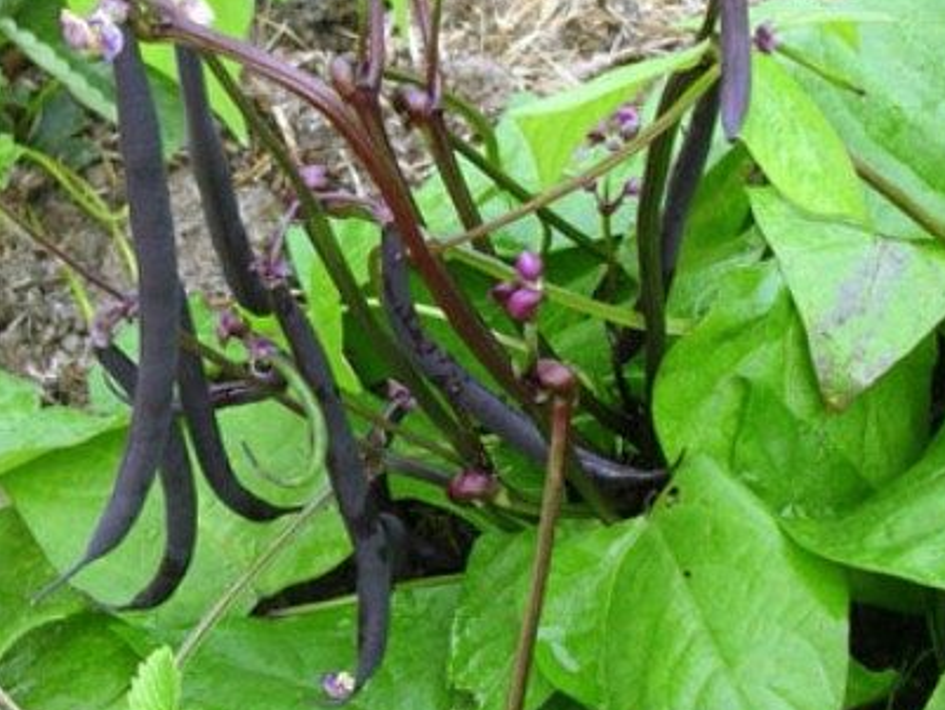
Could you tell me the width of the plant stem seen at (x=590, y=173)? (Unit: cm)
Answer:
0.3 cm
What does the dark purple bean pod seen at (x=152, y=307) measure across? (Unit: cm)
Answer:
0.9 cm
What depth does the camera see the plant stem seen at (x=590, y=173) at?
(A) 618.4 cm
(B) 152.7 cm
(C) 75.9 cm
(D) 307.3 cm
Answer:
C
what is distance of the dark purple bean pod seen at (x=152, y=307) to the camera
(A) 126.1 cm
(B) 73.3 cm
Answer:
B
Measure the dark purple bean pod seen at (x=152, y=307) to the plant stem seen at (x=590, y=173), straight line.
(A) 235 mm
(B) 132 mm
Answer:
B
